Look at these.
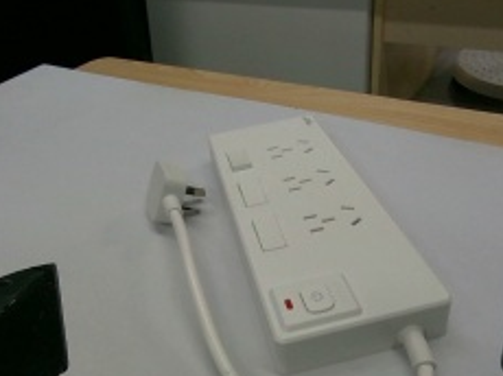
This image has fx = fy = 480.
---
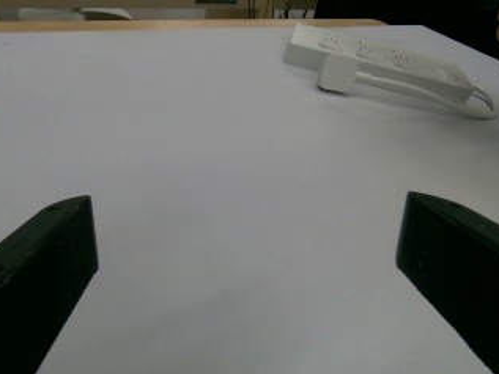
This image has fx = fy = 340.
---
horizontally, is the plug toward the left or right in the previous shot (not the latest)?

left

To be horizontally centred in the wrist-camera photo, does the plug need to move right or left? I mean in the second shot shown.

left

